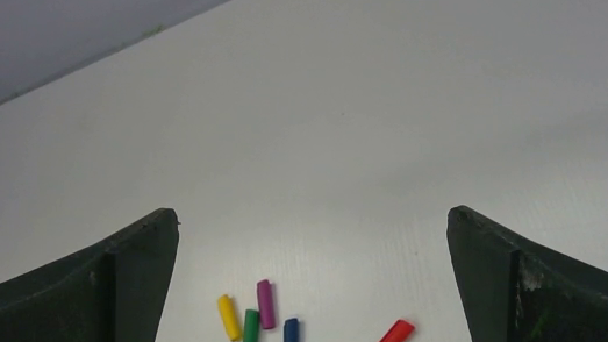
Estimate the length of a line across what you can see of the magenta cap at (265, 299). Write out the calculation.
Actual span ~ 4.1 cm
Opposite edges: (263, 281), (269, 328)
Span in pixels = sqrt((269 - 263)**2 + (328 - 281)**2) = 47 px
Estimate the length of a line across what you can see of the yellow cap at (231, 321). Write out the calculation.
Actual span ~ 4.2 cm
Opposite edges: (222, 295), (237, 339)
Span in pixels = sqrt((237 - 222)**2 + (339 - 295)**2) = 46 px
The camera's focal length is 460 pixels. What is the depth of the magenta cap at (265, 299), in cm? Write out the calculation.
Distance from the camera = focal length * actual span / span in pixels = 460 * 4.1 / 47 = 40.1 cm
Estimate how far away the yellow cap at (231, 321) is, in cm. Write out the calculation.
Distance from the camera = focal length * actual span / span in pixels = 460 * 4.2 / 46 = 42.0 cm
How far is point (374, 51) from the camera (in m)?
0.48
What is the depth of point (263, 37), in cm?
56.5
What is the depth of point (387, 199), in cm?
40.3
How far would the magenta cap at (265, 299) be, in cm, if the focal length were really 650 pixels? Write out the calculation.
Distance from the camera = focal length * actual span / span in pixels = 650 * 4.1 / 47 = 56.7 cm
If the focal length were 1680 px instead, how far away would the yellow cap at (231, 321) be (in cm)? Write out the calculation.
Distance from the camera = focal length * actual span / span in pixels = 1680 * 4.2 / 46 = 153.4 cm
